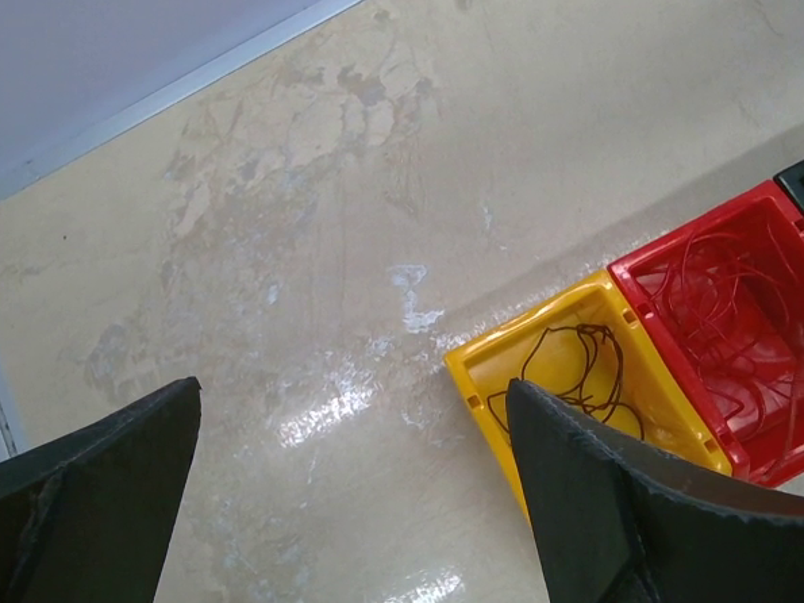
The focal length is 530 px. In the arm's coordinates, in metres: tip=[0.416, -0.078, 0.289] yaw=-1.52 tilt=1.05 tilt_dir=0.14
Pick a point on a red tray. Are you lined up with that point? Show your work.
Red tray: at (715, 290)
Spot straight below the gripper: (416, 403)
Offset right in the image ≈ 0.230 m
Offset up in the image ≈ 0.083 m
Image right, in the arm's axes = (cos(yaw), sin(yaw)) = (cos(-1.52), sin(-1.52)) = (0.051, -0.999)
Image up, in the arm's axes = (-sin(yaw), cos(yaw)) = (0.999, 0.051)
Move = offset right * image right + offset up * image up = 0.230 * (0.051, -0.999) + 0.083 * (0.999, 0.051) = (0.095, -0.226) m
Goal = tip + move = (0.416, -0.078) + (0.095, -0.226) = (0.511, -0.304) m
Distance to move = sqrt(0.095^2 + (-0.226)^2) = 0.245 m
Lined up (within 0.02 m)? 0.245 >= 0.02, so no
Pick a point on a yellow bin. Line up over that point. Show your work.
Yellow bin: at (664, 431)
Spot straight below the gripper: (416, 403)
Offset right in the image ≈ 0.169 m
Offset up in the image ≈ -0.021 m
Image right, in the arm's axes = (cos(yaw), sin(yaw)) = (cos(-1.52), sin(-1.52)) = (0.051, -0.999)
Image up, in the arm's axes = (-sin(yaw), cos(yaw)) = (0.999, 0.051)
Move = offset right * image right + offset up * image up = 0.169 * (0.051, -0.999) + (-0.021) * (0.999, 0.051) = (-0.012, -0.170) m
Goal = tip + move = (0.416, -0.078) + (-0.012, -0.170) = (0.404, -0.248) m
Distance to move = sqrt((-0.012)^2 + (-0.170)^2) = 0.170 m
Lined up before the move (within 0.02 m)? 0.170 >= 0.02, so no
